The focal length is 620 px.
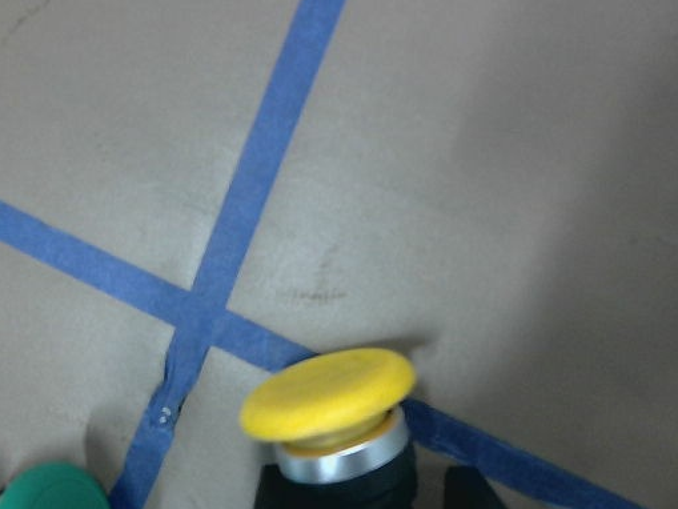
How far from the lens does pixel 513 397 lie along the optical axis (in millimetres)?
147

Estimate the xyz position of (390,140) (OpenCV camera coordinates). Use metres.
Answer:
(0.012, -0.027, 0.146)

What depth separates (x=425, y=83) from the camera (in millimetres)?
144

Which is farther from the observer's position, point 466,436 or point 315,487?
point 466,436

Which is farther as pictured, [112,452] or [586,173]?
[112,452]

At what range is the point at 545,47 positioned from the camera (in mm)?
140

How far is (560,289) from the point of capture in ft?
0.472

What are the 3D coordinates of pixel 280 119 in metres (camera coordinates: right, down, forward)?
(-0.014, -0.032, 0.149)

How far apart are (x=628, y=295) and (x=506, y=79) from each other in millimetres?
56

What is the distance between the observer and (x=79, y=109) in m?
0.156

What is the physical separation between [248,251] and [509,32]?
0.078 metres

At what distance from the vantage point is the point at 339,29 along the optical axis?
0.478ft

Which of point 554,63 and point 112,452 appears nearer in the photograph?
point 554,63

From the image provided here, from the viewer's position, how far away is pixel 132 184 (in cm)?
15.6

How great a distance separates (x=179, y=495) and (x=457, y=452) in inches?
2.92

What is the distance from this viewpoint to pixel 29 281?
0.533ft

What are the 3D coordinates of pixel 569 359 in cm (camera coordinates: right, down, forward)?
(5.4, 2.4, 14.5)

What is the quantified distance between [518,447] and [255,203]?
0.087 meters

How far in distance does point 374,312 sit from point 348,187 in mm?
31

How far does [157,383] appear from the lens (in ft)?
0.524

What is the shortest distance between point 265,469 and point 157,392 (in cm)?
3.5
